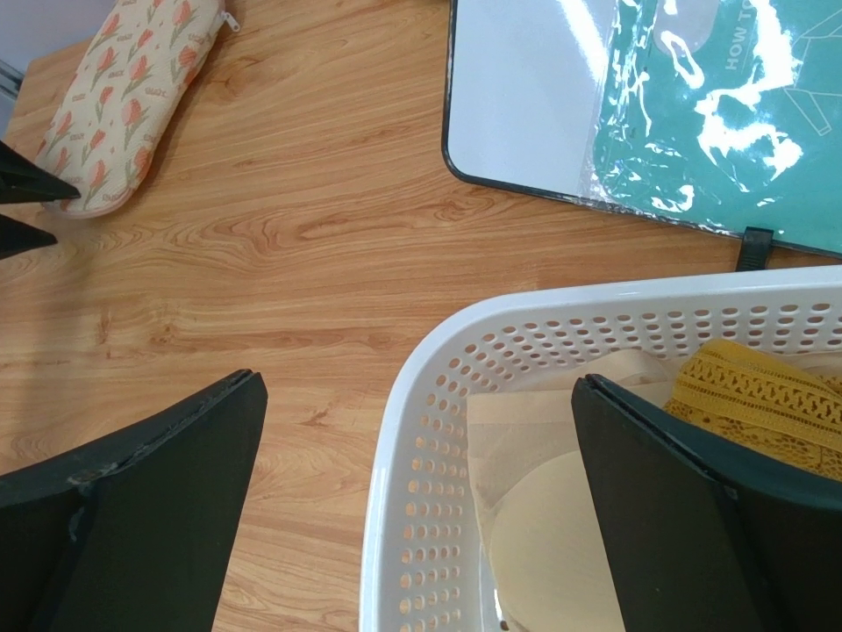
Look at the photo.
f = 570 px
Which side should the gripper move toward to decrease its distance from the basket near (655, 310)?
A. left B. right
B.

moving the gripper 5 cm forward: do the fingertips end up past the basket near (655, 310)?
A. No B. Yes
A.

